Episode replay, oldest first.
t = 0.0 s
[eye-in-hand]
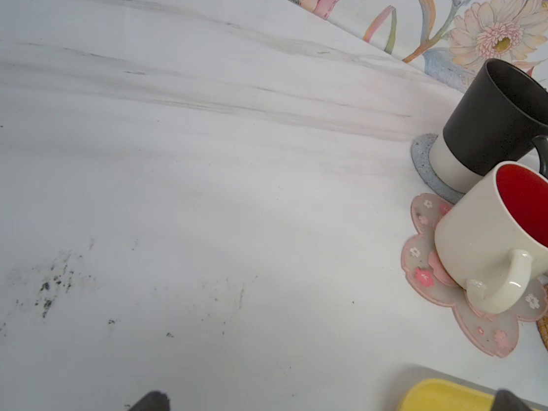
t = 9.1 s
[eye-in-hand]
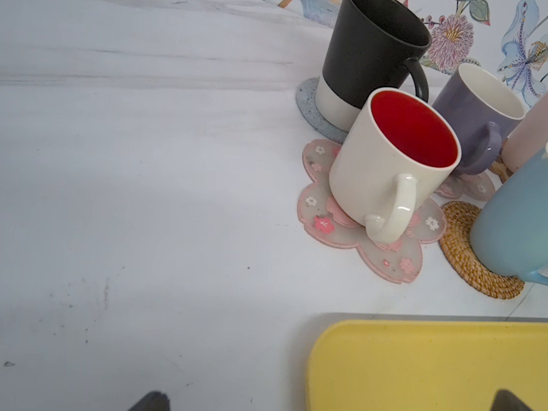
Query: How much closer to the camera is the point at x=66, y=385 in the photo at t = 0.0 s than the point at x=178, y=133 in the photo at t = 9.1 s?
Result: 109 mm
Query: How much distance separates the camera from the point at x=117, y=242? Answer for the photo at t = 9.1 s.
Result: 223 mm
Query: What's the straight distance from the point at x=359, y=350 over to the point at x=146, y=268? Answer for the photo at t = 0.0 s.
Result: 148 mm
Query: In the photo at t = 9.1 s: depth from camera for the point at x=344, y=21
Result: 286 mm
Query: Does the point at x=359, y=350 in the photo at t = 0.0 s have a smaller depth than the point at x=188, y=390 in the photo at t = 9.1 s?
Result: no
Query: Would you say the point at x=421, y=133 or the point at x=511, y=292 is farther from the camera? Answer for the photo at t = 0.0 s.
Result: the point at x=421, y=133
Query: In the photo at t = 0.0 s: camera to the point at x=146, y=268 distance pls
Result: 223 mm
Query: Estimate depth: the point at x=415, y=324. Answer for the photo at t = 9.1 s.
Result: 226 mm
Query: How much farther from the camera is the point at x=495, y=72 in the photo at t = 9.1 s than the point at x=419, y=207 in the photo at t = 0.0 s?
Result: 285 mm
